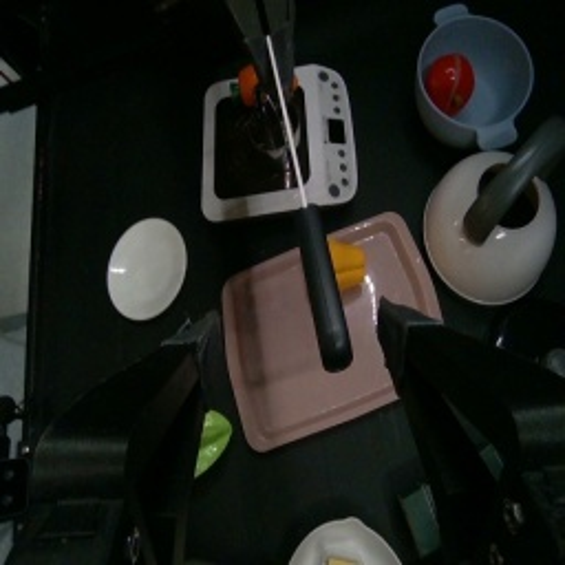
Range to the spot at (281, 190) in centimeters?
39.3 centimetres.
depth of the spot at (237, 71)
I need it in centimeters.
48.5 centimetres.
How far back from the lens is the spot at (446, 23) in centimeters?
39.2 centimetres.
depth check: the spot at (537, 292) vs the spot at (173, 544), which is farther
The spot at (537, 292).
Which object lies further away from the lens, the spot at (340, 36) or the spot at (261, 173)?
The spot at (340, 36).
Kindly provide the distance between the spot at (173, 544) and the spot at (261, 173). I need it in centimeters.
34.0 centimetres.
